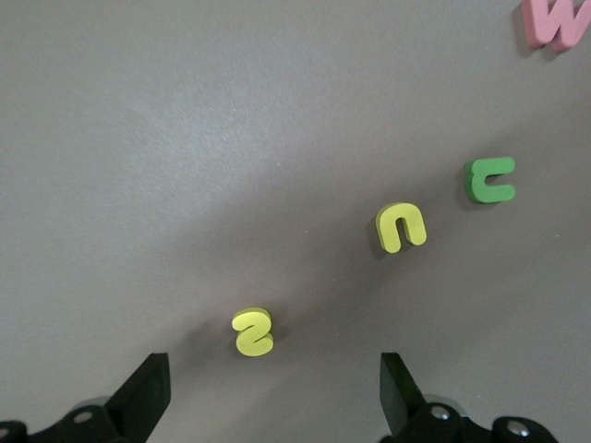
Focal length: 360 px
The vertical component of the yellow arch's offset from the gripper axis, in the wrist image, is 3 inches up.
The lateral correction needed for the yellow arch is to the right.
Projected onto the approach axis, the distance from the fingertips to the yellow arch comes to 1 inch.
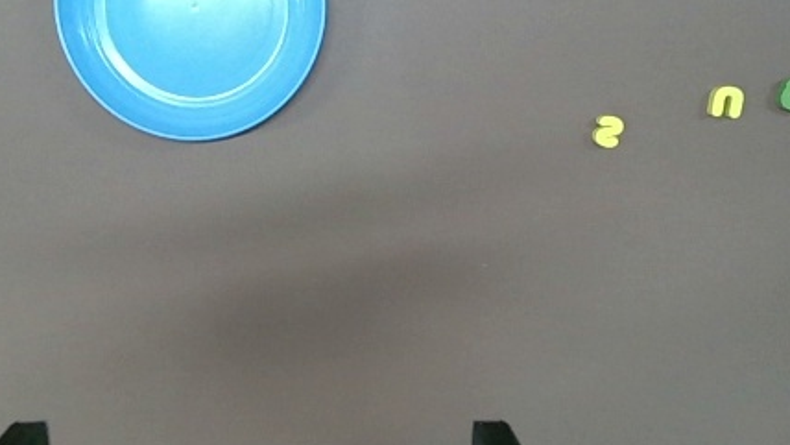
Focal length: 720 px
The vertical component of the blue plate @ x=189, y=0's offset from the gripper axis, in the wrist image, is 6 inches up.
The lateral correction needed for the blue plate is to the left.
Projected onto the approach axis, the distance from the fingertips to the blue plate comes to 15 inches.
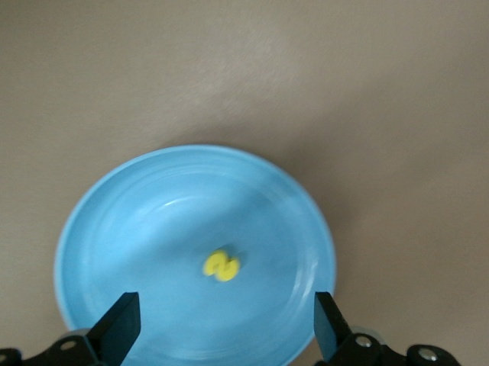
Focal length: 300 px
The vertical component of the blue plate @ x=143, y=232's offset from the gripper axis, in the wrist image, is 1 inch up.
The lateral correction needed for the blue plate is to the left.
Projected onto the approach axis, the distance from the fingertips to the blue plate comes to 2 inches.
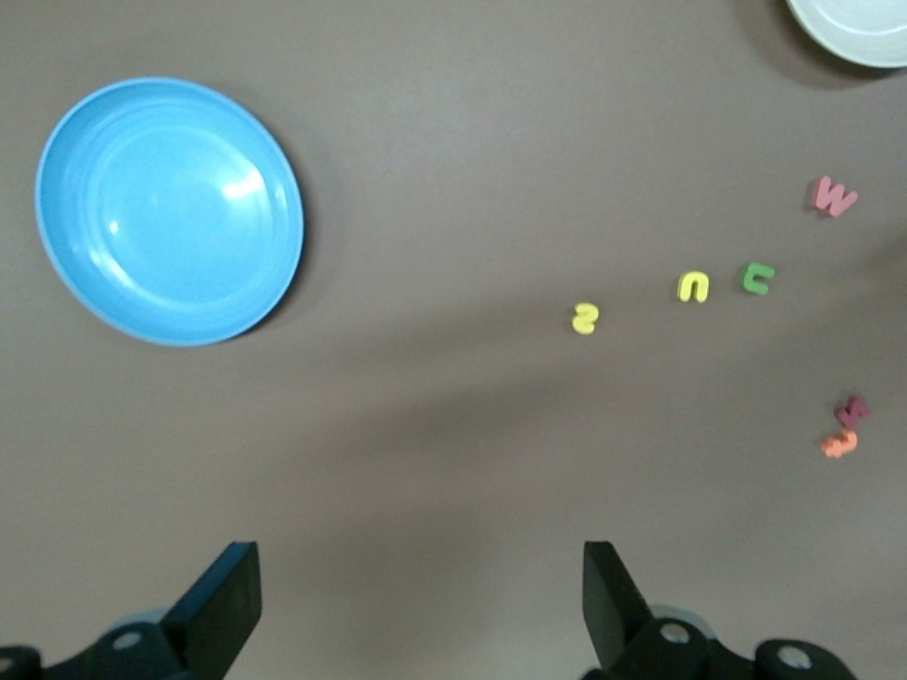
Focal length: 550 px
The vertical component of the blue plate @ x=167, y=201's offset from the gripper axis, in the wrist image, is 6 inches up.
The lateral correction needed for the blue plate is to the left.
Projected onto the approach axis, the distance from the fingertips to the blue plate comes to 11 inches.
